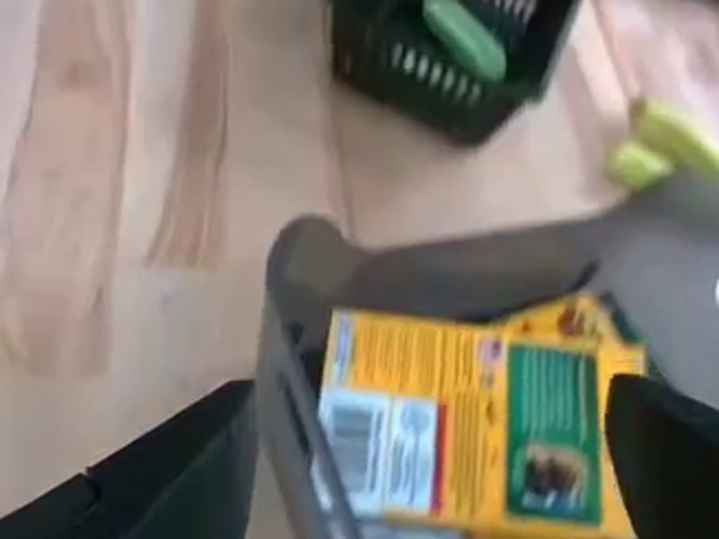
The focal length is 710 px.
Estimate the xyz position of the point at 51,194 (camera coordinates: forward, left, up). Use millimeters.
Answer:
(292, 123, 30)

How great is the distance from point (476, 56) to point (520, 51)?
4.2 cm

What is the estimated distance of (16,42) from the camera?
0.33 meters

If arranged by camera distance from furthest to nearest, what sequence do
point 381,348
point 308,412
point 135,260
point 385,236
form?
1. point 385,236
2. point 135,260
3. point 381,348
4. point 308,412

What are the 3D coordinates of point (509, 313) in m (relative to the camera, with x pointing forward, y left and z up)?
(0.313, -0.066, -0.019)

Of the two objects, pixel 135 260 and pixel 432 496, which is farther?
pixel 135 260

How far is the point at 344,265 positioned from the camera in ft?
0.81

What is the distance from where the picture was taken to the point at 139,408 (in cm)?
25.3

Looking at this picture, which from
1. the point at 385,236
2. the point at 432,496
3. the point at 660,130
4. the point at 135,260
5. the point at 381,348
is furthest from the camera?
the point at 660,130

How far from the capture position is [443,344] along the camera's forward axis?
10.05 inches

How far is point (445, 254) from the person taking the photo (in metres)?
0.27

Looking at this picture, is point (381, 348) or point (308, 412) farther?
point (381, 348)

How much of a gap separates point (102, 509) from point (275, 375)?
14.7 centimetres

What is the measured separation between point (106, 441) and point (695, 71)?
1.461 ft

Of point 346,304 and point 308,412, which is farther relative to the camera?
point 346,304

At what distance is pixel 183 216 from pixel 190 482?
23.9 cm

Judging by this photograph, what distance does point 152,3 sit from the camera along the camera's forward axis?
37.3cm

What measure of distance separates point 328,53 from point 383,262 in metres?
0.18

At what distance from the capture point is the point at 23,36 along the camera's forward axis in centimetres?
33.6

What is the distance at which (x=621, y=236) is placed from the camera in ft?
1.00

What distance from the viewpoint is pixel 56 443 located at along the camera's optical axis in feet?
0.78

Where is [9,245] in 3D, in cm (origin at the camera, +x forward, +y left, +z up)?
(27.4, 13.2, 0.9)

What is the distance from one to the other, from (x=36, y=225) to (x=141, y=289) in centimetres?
4.8
